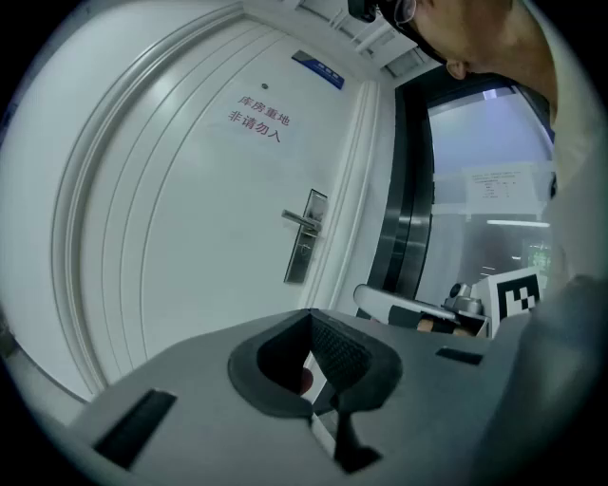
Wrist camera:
Q1. Okay, how far behind point [177, 235] does point [262, 206] sit? Reply in plain English.
A1. That's about 141 mm.

Q2. depth of point [237, 285]
Reply in plain English.
A2. 429 mm.

Q3. What's the distance from my viewpoint to the printed sign at pixel [258, 120]? Reply in plain English.
A3. It's 378 mm away.

Q4. So how far away from us is point [257, 273] in this picture? Reply in plain English.
A4. About 465 mm.

Q5. Distance of point [271, 218] relative to the printed sign at pixel [258, 120]? Reply in plain English.
A5. About 342 mm apart.

Q6. If I'm looking through this camera, how far away is point [320, 210]? Reply in plain English.
A6. Somewhere near 534 mm.

Q7. What is the Euclidean distance between point [177, 235] and point [320, 210]? Reply in plain English.
A7. Around 470 mm, point to point.

